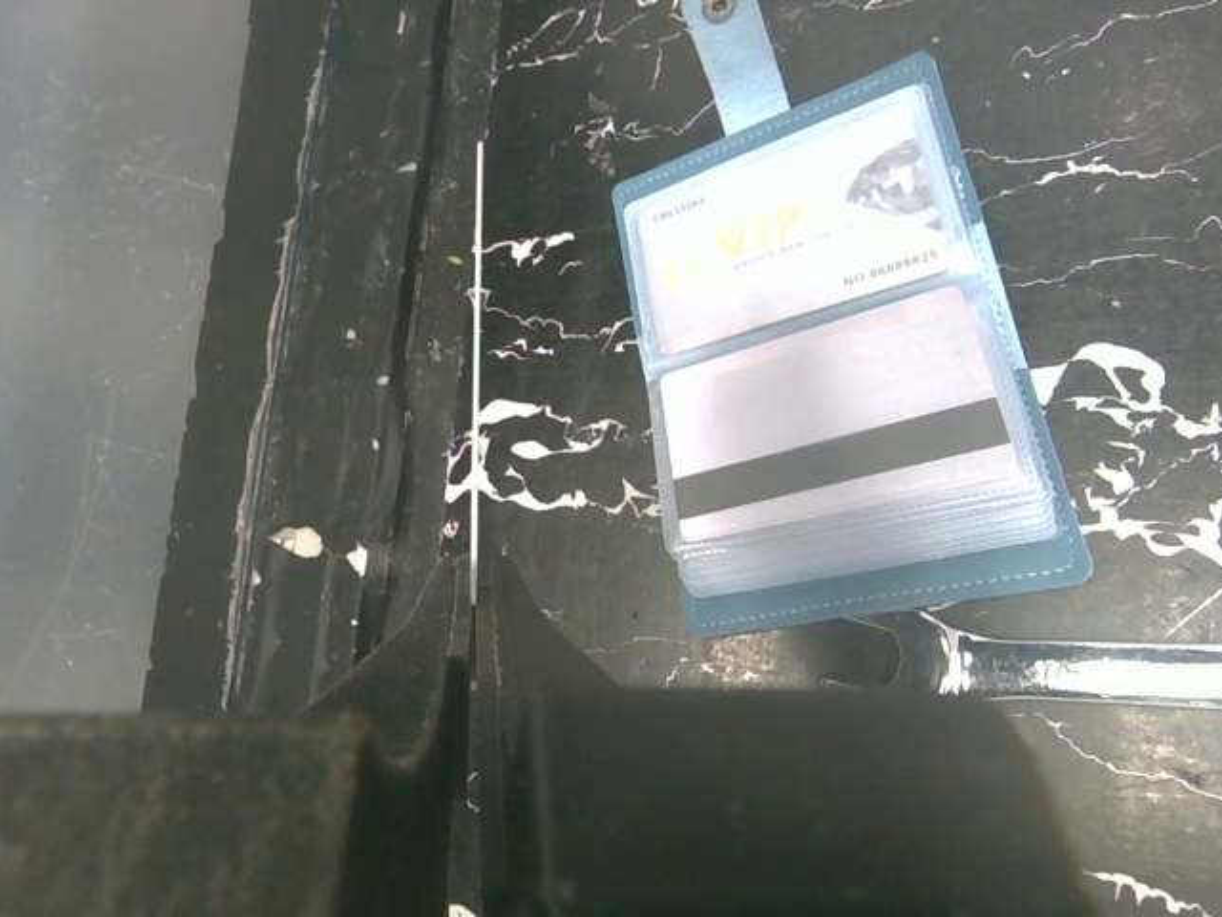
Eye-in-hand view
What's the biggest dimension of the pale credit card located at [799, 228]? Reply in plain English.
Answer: Maybe 3.4 inches.
